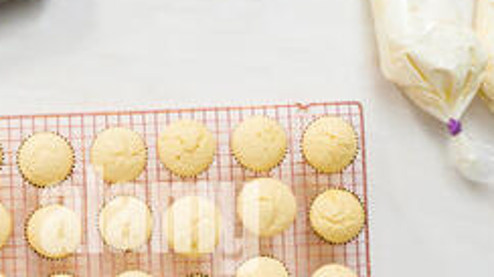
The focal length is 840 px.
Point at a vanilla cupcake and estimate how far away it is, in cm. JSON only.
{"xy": [266, 207], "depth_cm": 81.5}
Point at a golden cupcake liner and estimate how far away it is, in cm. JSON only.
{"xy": [316, 229], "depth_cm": 84.0}
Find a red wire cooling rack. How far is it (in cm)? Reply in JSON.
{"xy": [144, 259], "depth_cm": 87.4}
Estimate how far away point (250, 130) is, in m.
0.829
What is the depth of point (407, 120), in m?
0.905
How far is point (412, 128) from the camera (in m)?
0.905
